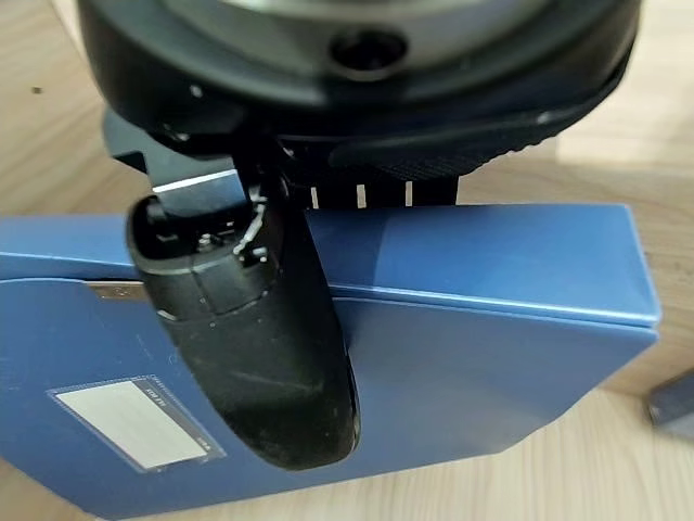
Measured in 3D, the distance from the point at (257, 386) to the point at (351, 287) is 3.1 cm.
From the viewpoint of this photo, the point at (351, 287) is 8.1 cm away.
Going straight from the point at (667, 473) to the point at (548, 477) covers 9.2 cm.
